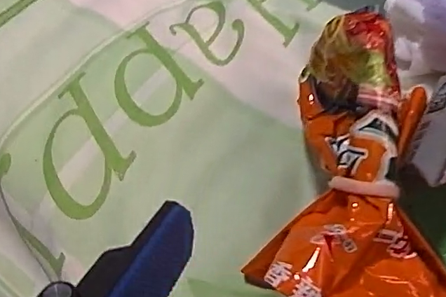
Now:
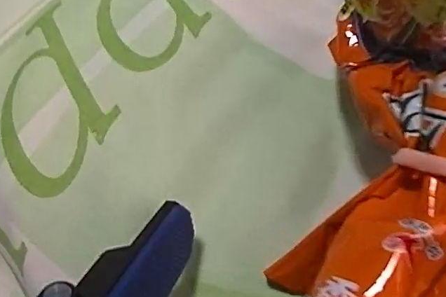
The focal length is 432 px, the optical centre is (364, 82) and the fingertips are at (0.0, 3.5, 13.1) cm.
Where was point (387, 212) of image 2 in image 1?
[322, 221]
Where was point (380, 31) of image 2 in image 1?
[329, 90]
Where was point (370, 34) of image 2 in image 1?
[323, 92]
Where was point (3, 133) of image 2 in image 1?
[45, 172]
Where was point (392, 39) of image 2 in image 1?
[337, 96]
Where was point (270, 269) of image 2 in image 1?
[245, 267]
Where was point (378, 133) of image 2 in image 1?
[322, 167]
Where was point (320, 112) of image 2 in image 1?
[289, 153]
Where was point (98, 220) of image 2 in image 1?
[117, 236]
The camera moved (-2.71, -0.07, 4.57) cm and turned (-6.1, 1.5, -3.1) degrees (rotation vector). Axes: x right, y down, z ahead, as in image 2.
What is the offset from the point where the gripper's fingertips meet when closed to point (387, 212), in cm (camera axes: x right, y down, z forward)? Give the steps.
In image 1: (322, 221)
Lens distortion: small
Without the rotation = (322, 221) rotated by (6.1, -1.5, 3.1) degrees = (306, 169)
Disparity in x = 306 - 387 = -81 px
Pixels from centre = 306 - 364 = -58 px
Depth = (focal length · move right - pixels from centre · move ahead) / disparity = (432 · (-2.71) - (-58) · 4.57) / (-81) = (-1170.72 - (-265.06)) / (-81) = -905.66 / (-81) = 11.2 cm
Right of the camera = (x - centre x) · depth / focal length = (387 - 364) · 11.2 / 432 = 0.6 cm
Down from the camera = (y - centre y) · depth / focal length = (212 - 82) · 11.2 / 432 = 3.4 cm
From the fingertips = (right, down, depth) - fingertips = (0.6, 3.4, 11.2) - (0.0, 3.5, 13.1) = (0.6, -0.1, -1.9) cm
Between the fingers? yes
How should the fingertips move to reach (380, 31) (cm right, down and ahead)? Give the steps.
In image 1: (329, 90)
Lens distortion: small
Without the rotation = (329, 90) rotated by (6.1, -1.5, 3.1) degrees = (318, 42)
Disparity in x = 318 - 380 = -62 px
Pixels from centre = 318 - 364 = -46 px
Depth = (focal length · move right - pixels from centre · move ahead) / disparity = (432 · (-2.71) - (-46) · 4.57) / (-62) = (-1170.72 - (-210.22)) / (-62) = -960.5 / (-62) = 15.5 cm
Right of the camera = (x - centre x) · depth / focal length = (380 - 364) · 15.5 / 432 = 0.6 cm
Down from the camera = (y - centre y) · depth / focal length = (31 - 82) · 15.5 / 432 = -1.8 cm
From the fingertips = (right, down, depth) - fingertips = (0.6, -1.8, 15.5) - (0.0, 3.5, 13.1) = (0.6, -5.3, 2.4) cm
Between the fingers? no
